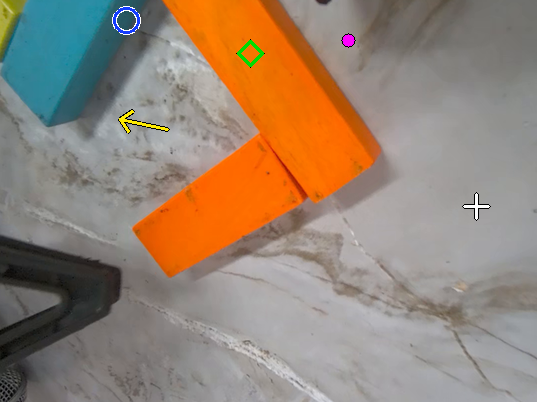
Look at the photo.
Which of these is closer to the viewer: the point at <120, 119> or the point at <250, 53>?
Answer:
The point at <250, 53>
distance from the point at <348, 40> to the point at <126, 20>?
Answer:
9.0cm
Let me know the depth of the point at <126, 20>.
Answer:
14.3cm
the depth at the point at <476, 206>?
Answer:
10.6cm
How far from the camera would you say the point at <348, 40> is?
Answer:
10.6cm
